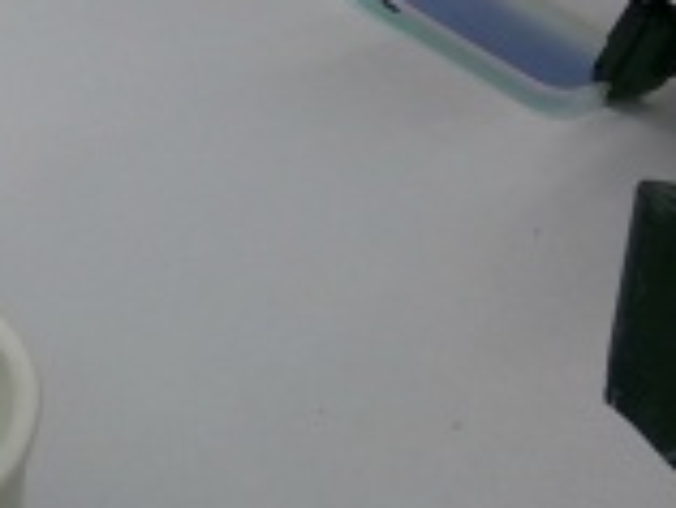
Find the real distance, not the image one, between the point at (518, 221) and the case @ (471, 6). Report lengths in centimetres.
About 16.8 centimetres
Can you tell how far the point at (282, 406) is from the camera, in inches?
About 9.8 inches
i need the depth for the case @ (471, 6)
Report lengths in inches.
About 18.2 inches
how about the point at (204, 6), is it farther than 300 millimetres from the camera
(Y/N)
Y
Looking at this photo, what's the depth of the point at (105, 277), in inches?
About 10.7 inches
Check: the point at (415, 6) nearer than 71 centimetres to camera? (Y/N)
Y
